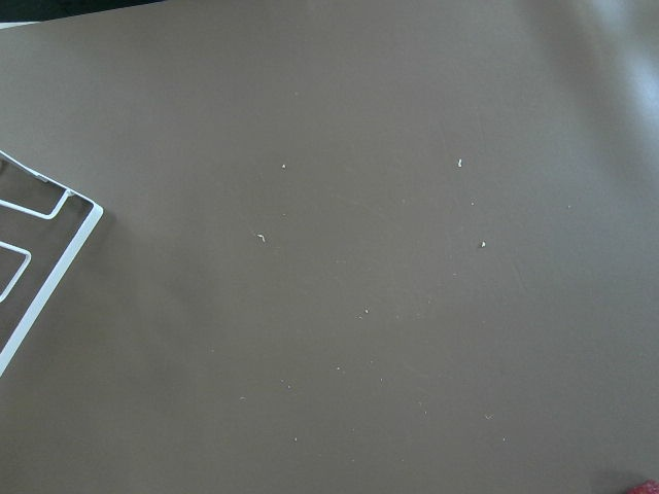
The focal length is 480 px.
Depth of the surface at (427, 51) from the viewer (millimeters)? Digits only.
422
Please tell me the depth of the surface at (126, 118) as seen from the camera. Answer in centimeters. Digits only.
39.9
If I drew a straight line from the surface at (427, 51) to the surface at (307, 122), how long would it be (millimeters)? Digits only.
127
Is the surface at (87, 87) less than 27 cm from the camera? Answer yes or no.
No.
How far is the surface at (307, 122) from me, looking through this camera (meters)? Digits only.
0.404
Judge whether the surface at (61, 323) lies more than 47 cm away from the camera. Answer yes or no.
No.
